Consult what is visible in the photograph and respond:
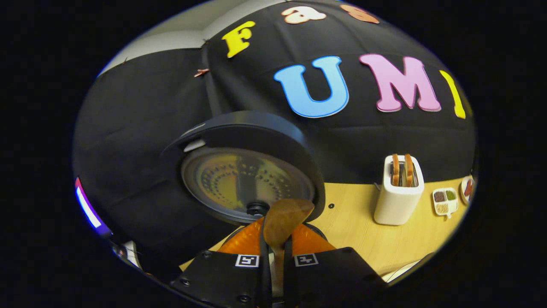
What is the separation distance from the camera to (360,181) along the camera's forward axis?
64.3 cm

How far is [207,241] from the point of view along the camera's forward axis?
2.780 ft

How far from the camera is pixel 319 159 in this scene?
2.228 feet

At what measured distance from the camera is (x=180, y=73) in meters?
0.62

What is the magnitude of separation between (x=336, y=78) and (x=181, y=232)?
1.41 metres

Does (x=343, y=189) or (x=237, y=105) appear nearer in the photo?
(x=343, y=189)

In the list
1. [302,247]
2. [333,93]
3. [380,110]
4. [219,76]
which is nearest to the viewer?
[302,247]

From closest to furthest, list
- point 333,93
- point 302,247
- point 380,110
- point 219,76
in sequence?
1. point 302,247
2. point 380,110
3. point 333,93
4. point 219,76

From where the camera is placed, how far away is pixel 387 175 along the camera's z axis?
28.2cm

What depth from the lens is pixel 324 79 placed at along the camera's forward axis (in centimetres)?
49.6

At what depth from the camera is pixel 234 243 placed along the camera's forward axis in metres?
0.08

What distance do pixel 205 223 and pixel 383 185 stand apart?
119.9cm

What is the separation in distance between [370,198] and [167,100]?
1.34 metres

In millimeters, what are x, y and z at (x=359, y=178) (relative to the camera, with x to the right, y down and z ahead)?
(463, 128, 641)

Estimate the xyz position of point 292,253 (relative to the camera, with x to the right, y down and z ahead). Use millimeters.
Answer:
(12, 74, 70)

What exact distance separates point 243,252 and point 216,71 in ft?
3.03

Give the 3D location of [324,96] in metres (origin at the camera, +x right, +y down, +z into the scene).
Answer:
(0.220, -0.308, 0.527)

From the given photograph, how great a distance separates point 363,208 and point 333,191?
0.17 metres

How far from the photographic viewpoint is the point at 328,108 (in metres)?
0.53

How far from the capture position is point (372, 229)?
273 millimetres

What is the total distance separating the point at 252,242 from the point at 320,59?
0.68m

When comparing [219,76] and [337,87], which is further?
[219,76]

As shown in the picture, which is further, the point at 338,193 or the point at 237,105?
the point at 237,105
